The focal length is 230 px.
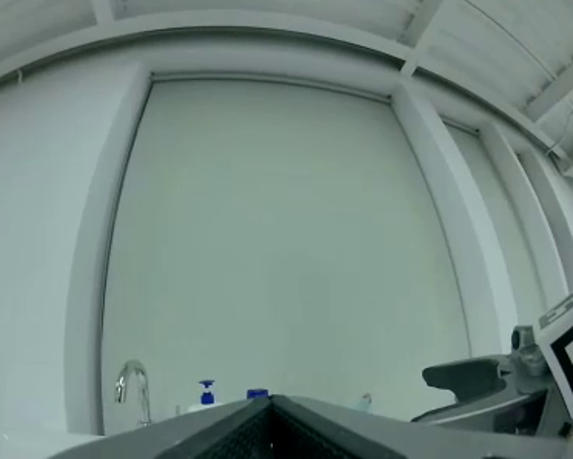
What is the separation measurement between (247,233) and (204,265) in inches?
7.92

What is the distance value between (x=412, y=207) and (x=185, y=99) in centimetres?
132.0

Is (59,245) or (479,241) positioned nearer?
(59,245)

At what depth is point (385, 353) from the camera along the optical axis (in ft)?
2.491

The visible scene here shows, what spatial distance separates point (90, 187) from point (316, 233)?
2.774ft

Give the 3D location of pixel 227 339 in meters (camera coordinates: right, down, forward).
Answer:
(-0.189, 0.350, 0.670)

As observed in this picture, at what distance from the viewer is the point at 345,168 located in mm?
1141

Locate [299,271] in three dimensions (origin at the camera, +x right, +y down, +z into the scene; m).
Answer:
(0.049, 0.153, 0.835)

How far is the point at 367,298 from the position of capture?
0.847m

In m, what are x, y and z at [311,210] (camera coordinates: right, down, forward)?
(0.105, -0.081, 0.976)

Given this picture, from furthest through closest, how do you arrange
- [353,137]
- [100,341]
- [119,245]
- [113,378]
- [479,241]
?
[353,137] > [479,241] > [119,245] > [100,341] > [113,378]

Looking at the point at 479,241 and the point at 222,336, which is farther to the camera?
the point at 479,241

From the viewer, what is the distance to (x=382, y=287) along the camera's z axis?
0.886 m

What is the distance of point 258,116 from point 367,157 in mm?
607

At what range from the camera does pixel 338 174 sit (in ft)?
3.637

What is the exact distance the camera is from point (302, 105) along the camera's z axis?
4.335 feet

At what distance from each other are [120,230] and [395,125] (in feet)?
5.419

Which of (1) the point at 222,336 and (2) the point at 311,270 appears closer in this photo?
(1) the point at 222,336

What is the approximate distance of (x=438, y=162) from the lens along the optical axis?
1.185 meters

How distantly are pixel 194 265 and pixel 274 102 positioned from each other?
1.027 meters

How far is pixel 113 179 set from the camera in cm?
79.8

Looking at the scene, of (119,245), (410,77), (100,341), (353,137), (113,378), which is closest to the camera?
(113,378)

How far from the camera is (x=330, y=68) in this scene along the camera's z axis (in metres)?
1.367
